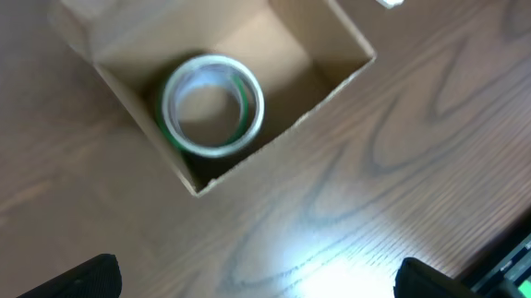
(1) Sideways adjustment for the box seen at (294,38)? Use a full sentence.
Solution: To be in line with the box seen at (294,38), the fingertips should slide 4.5 cm right.
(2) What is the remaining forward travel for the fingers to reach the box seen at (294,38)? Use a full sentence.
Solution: Projected onto the approach axis, the distance from the fingertips to the box seen at (294,38) comes to 30.9 cm.
